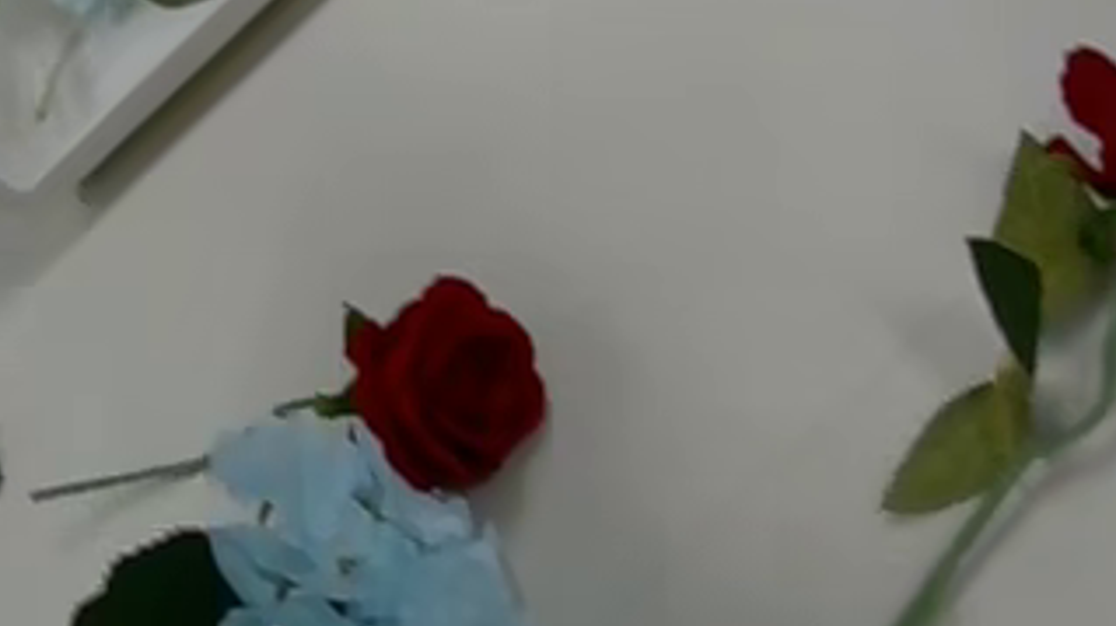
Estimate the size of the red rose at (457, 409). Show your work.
Physical size ≈ 7.5 cm
Edge pixels: (405, 306), (490, 475)
Size in the image = √((490 − 405)² + (475 − 306)²) = 189 px
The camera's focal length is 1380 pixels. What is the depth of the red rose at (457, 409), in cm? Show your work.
Depth = focal length × physical size / size in the image = 1380 × 7.5 / 189 = 54.8 cm
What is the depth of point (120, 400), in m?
0.754
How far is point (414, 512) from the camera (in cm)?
49.4
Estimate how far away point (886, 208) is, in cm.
51.9
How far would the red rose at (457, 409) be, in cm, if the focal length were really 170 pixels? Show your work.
Depth = focal length × physical size / size in the image = 170 × 7.5 / 189 = 6.7 cm
